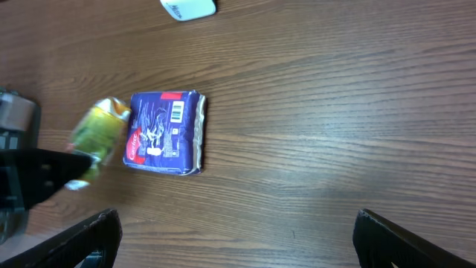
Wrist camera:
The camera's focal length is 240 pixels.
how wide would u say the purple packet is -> 12.6 cm
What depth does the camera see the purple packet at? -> 37.5 cm
